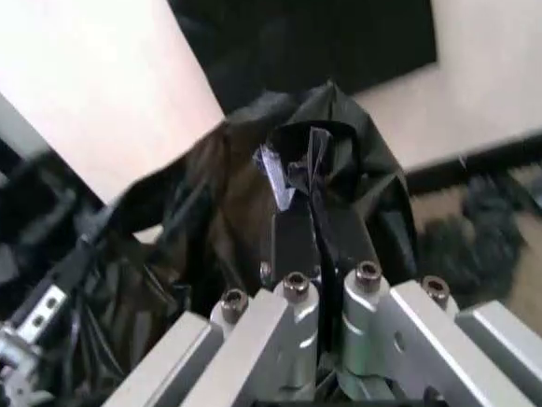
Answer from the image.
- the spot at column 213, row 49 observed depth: 17 inches.
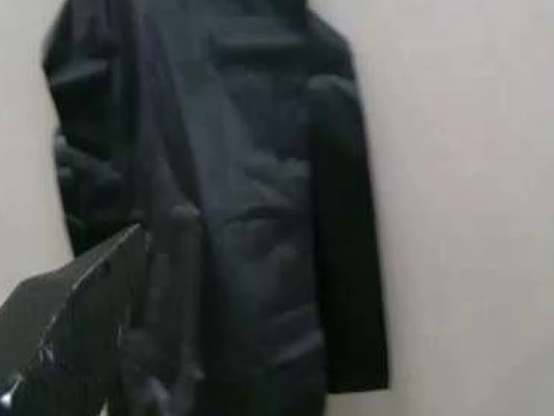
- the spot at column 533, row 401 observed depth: 19 inches.
